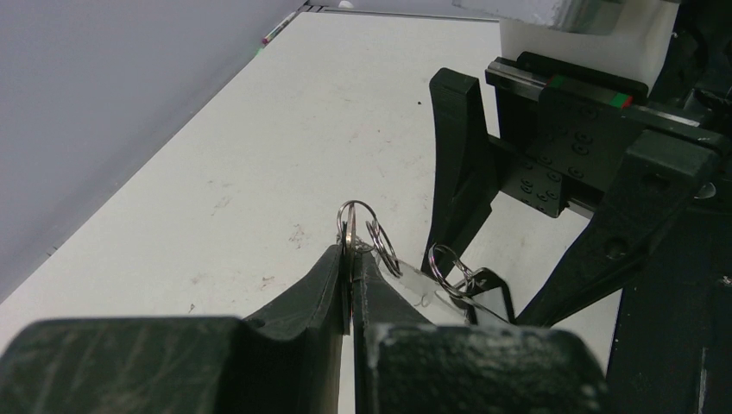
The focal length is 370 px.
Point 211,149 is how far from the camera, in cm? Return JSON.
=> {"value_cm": 62}
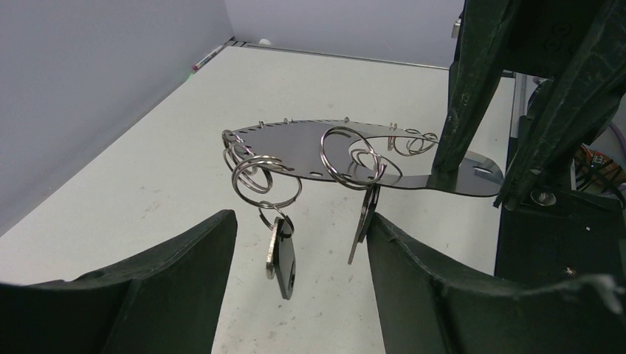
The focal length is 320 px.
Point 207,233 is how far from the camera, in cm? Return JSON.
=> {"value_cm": 11}
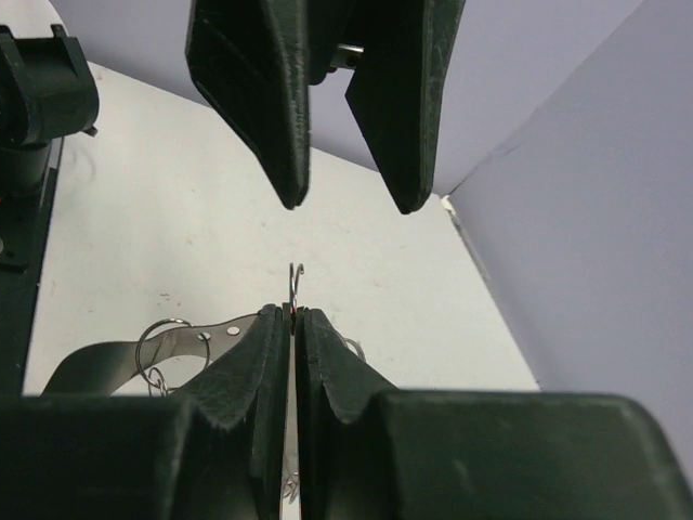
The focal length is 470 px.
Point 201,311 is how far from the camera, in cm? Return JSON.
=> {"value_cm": 45}
